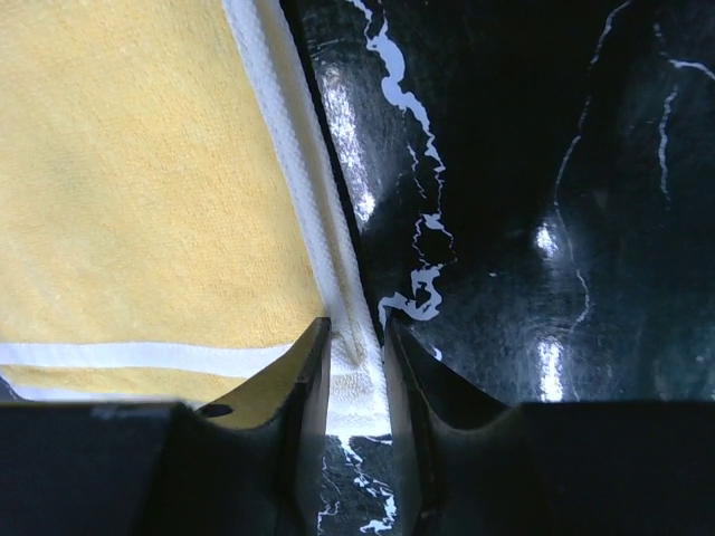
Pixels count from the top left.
**Question:** I want to know how far the yellow towel @ (134,190) is from the camera.
**Answer:** About 0.144 m.

**Question:** is pixel (107,356) closer than 0.3 m to the camera
**Answer:** Yes.

**Question:** What's the range from the camera to pixel (325,259)?
**Answer:** About 0.136 m.

**Question:** Give me the range from the camera to pixel (597,372).
**Answer:** About 0.139 m.

**Question:** Looking at this photo, what's the depth of pixel (282,306)?
**Answer:** About 0.154 m.

**Question:** Tell me which of pixel (222,356) and pixel (427,391) sits nearer to the lens.
**Answer:** Pixel (427,391).

